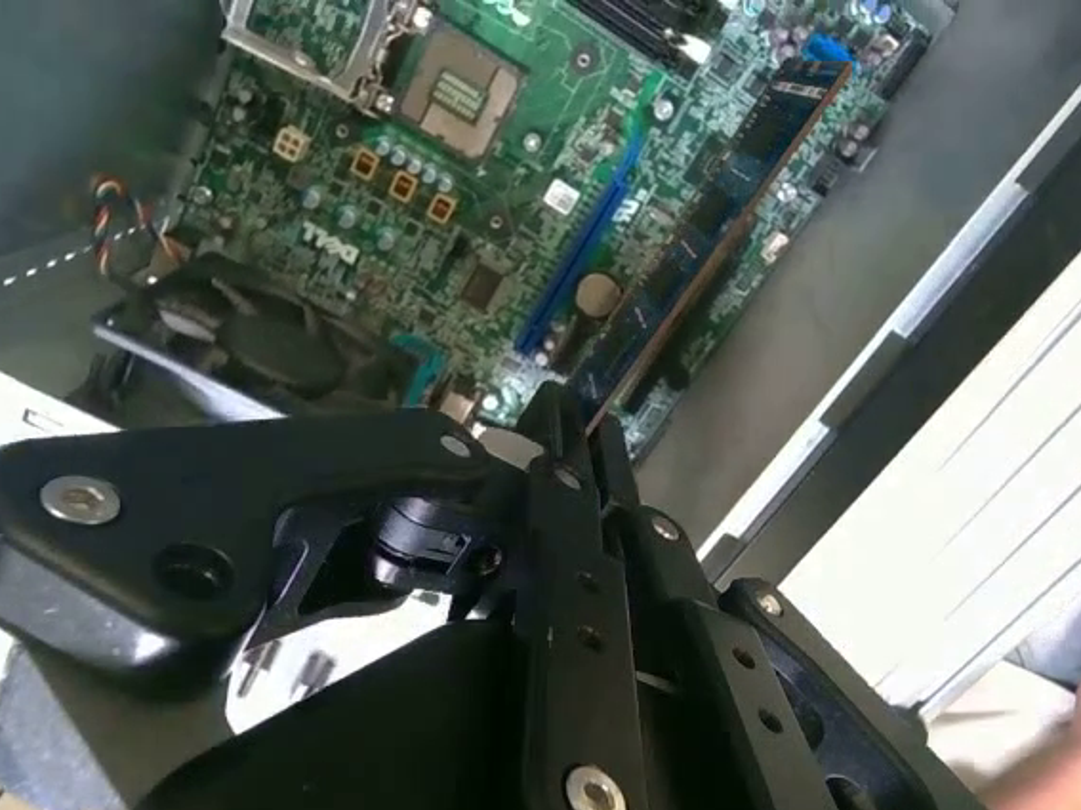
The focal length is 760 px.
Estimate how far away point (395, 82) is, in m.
0.311
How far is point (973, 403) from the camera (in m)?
0.396
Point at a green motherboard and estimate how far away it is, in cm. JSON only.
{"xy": [426, 218], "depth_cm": 33.8}
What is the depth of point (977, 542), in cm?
44.1
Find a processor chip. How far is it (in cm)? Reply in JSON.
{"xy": [460, 94], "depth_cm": 31.3}
